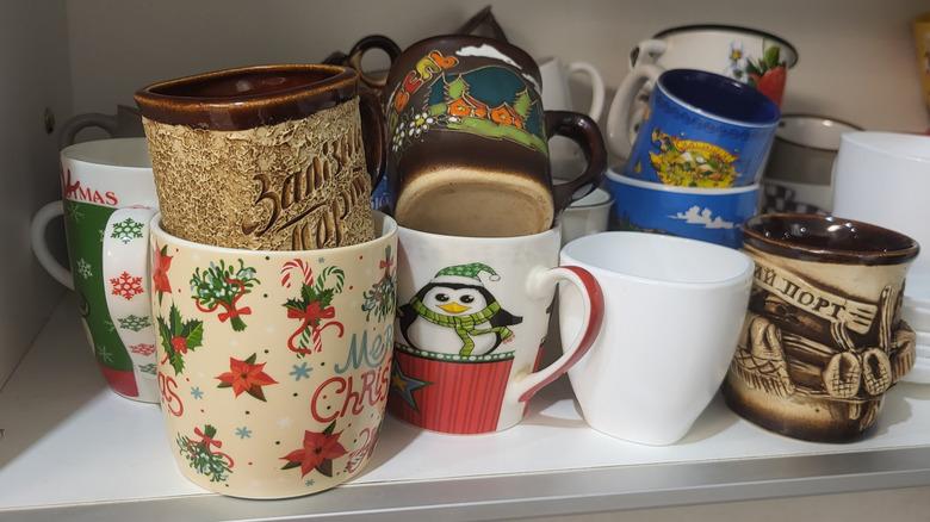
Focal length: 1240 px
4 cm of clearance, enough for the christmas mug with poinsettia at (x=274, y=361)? No
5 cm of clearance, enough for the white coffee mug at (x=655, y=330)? No
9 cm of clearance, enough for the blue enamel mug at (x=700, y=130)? Yes
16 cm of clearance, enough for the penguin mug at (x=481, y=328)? Yes
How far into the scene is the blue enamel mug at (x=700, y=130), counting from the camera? 65.3 cm
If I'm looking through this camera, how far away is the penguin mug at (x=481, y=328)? 56.1 cm
